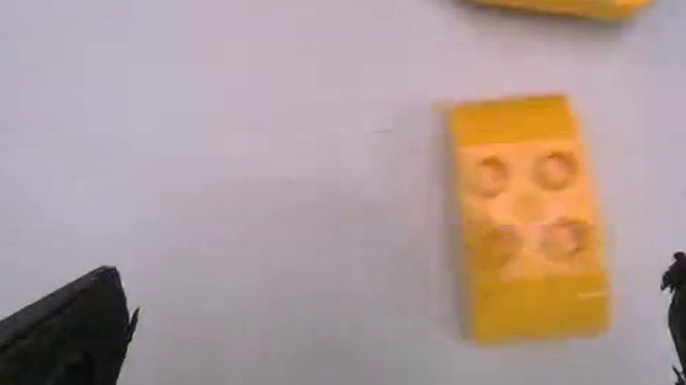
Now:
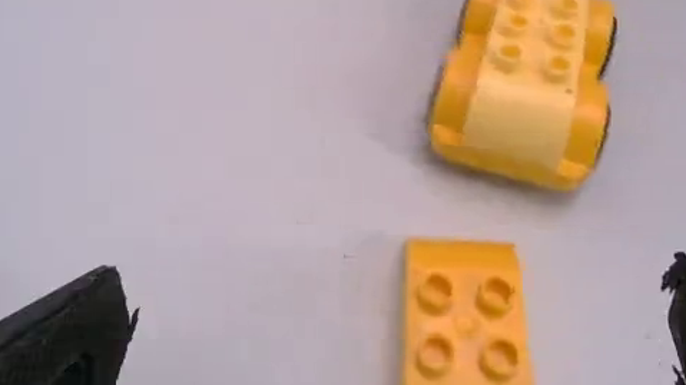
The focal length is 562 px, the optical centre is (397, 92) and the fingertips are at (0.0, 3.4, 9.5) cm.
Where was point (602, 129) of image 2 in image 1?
out of view
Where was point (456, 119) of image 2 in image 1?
out of view
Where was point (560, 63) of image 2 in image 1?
out of view
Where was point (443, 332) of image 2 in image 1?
[501, 217]
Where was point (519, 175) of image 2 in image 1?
[569, 11]
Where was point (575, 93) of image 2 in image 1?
out of view
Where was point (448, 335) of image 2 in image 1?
[508, 220]
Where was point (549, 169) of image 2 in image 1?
[607, 3]
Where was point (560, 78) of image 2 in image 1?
out of view
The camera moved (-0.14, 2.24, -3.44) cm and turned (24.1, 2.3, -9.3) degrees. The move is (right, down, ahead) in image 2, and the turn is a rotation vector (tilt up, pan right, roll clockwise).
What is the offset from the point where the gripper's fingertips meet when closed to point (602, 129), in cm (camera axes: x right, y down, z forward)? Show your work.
Same point in image 1: out of view, so can't triangulate
Depth ≈ 17.9 cm
Right of the camera = (x − centre x) × depth / focal length = (602 − 397) × 17.9 / 562 = 6.5 cm
Down from the camera = (y − centre y) × depth / focal length = (129 − 92) × 17.9 / 562 = 1.2 cm
From the fingertips = (right, down, depth) − fingertips = (6.5, 1.2, 17.9) − (0.0, 3.4, 9.5) = (6.5, -2.2, 8.4) cm
Is that point where the fingertips would close? no
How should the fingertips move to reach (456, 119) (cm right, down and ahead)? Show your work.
Same point in image 1: out of view, so can't triangulate
Depth ≈ 18.4 cm
Right of the camera = (x − centre x) × depth / focal length = (456 − 397) × 18.4 / 562 = 1.9 cm
Down from the camera = (y − centre y) × depth / focal length = (119 − 92) × 18.4 / 562 = 0.9 cm
From the fingertips = (right, down, depth) − fingertips = (1.9, 0.9, 18.4) − (0.0, 3.4, 9.5) = (1.9, -2.5, 8.9) cm
Is that point where the fingertips would close? no
